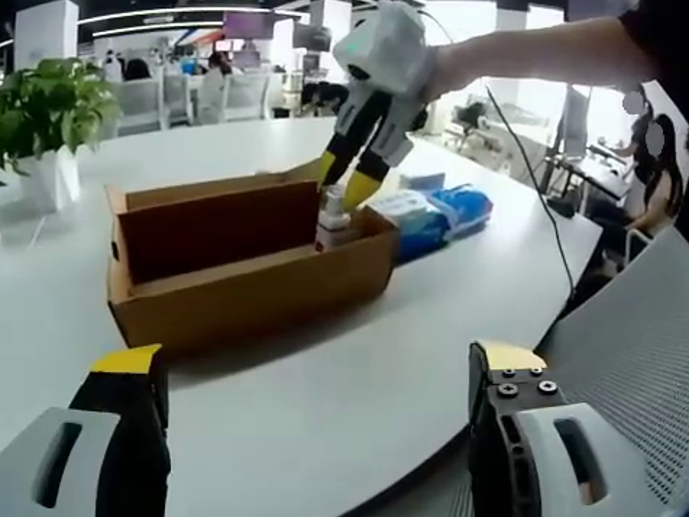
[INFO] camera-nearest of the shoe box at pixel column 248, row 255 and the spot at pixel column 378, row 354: the spot at pixel column 378, row 354
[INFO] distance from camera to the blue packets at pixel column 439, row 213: 45.0 centimetres
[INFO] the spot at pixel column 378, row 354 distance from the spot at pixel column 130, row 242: 30.5 centimetres
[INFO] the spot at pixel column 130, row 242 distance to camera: 29.9 centimetres
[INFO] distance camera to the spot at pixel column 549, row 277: 43.8 centimetres
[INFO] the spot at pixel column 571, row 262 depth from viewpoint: 48.1 centimetres
